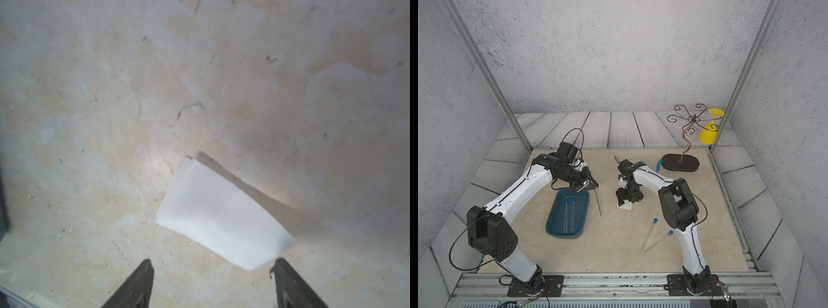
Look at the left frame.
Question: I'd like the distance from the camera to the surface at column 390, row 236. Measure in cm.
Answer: It's about 8.6 centimeters away.

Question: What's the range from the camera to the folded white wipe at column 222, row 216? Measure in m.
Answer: Approximately 0.116 meters.

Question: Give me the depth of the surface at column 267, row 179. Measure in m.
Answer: About 0.098 meters.

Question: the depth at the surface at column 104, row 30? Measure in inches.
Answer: I'd say 3.9 inches.

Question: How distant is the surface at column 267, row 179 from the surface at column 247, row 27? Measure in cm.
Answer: My estimate is 7.1 centimeters.

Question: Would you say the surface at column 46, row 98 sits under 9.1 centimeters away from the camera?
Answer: No

